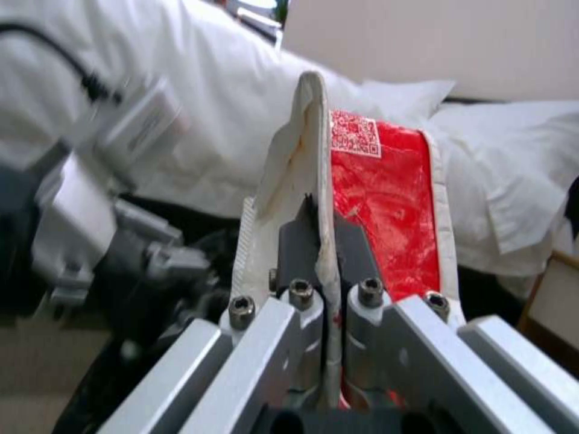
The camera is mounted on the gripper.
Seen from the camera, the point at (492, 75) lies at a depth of 140.0 centimeters.
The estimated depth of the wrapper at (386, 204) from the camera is 15.1 centimeters.
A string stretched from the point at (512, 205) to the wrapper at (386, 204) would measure 78.3 centimeters.
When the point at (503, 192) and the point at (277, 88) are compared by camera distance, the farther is the point at (503, 192).
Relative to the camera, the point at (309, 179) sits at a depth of 14.2 centimeters.
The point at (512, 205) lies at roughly 74.0 centimeters from the camera.
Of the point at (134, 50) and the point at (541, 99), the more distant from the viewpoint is the point at (541, 99).
